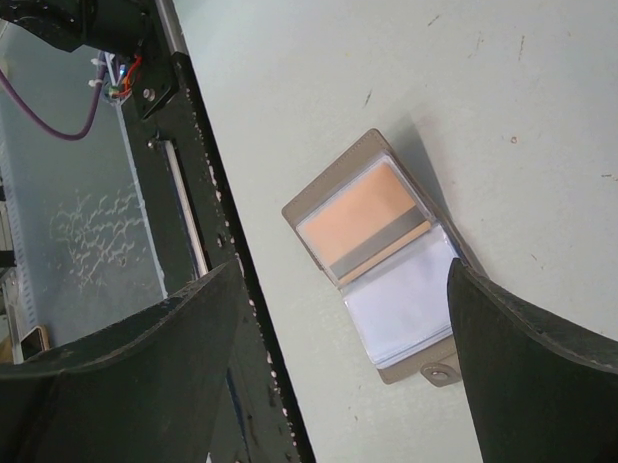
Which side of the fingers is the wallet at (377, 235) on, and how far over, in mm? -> right: 23 millimeters
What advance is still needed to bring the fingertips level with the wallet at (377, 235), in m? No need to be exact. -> 0.11 meters
